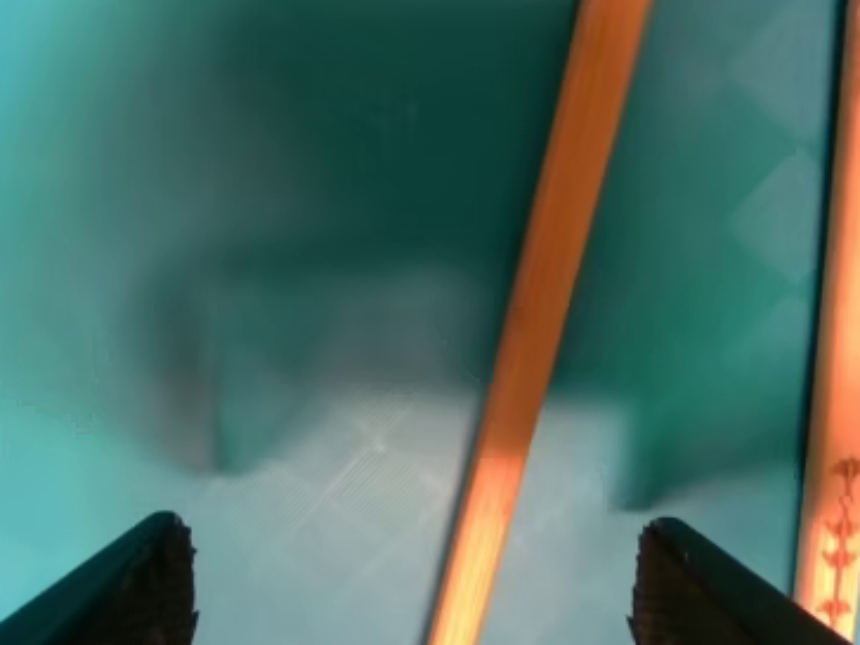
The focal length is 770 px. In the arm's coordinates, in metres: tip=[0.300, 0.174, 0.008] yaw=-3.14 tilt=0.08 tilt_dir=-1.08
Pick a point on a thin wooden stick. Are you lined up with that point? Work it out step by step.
Thin wooden stick: pixel (568, 152)
Spot straight below the gripper: (414, 490)
Error right in the image ≈ 0.017 m
Error up in the image ≈ 0.049 m
Image right, in the arm's axes = (cos(yaw), sin(yaw)) = (cos(-3.14), sin(-3.14)) = (-1.000, -0.002)
Image up, in the arm's axes = (-sin(yaw), cos(yaw)) = (0.002, -1.000)
Move = error right * image right + error up * image up = 0.017 * (-1.000, -0.002) + 0.049 * (0.002, -1.000) = (-0.017, -0.049) m
New position = tip + move = (0.300, 0.174) + (-0.017, -0.049) = (0.283, 0.125) m
Length of the move = sqrt((-0.017)^2 + (-0.049)^2) = 0.052 m
Lined up (within 0.02 m)? 0.052 >= 0.02, so no
